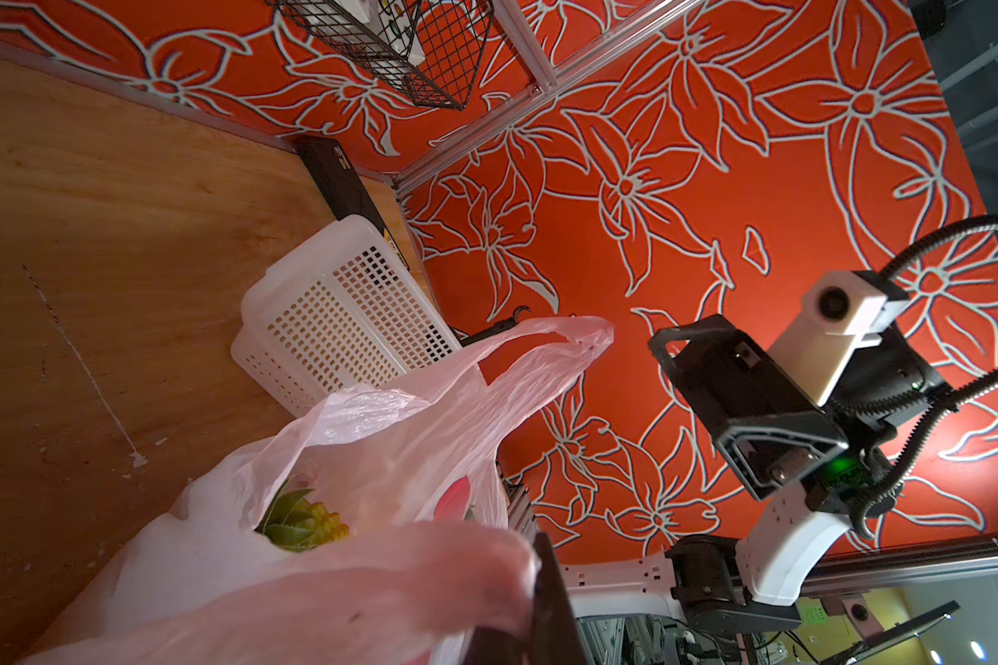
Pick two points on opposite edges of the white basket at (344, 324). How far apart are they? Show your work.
Actual size ≈ 25.1 cm
Opposite edges: (258, 381), (409, 275)
Apparent size = √((409 − 258)² + (381 − 275)²) = 184 px
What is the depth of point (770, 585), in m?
0.430
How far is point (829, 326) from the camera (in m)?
0.268
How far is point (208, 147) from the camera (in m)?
0.496
